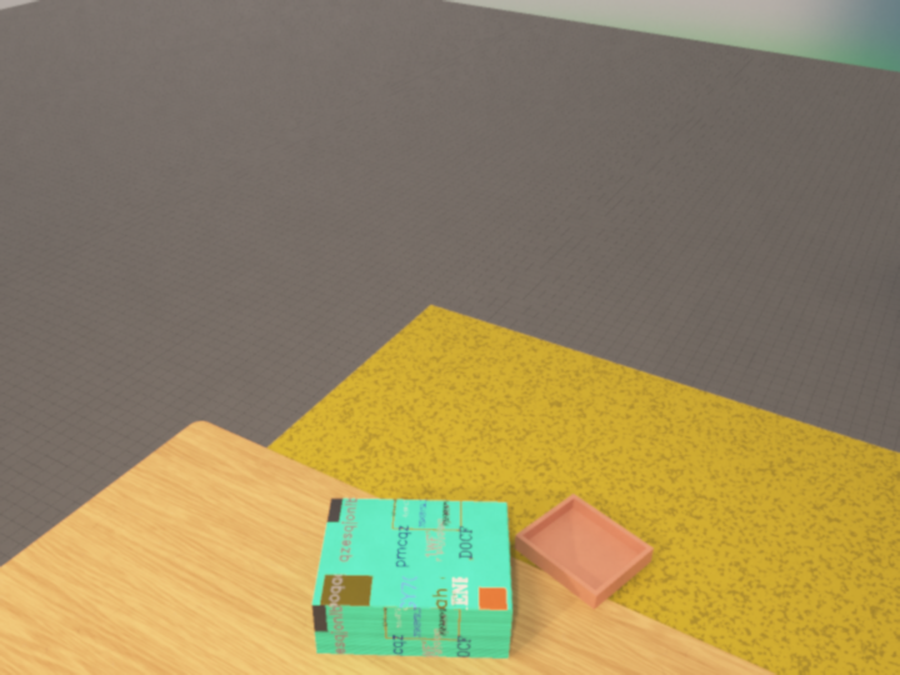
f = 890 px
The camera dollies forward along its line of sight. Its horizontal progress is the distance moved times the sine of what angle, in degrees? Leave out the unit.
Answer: 56
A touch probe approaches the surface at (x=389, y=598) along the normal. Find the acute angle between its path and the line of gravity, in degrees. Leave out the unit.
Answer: 0
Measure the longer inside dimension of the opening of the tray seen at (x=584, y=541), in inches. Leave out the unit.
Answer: 3
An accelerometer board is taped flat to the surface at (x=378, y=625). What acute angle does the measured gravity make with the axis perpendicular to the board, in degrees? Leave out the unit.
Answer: 90
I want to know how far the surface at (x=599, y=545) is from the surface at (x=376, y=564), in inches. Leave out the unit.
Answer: 7
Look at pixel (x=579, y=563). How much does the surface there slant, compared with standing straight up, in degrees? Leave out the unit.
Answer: 90
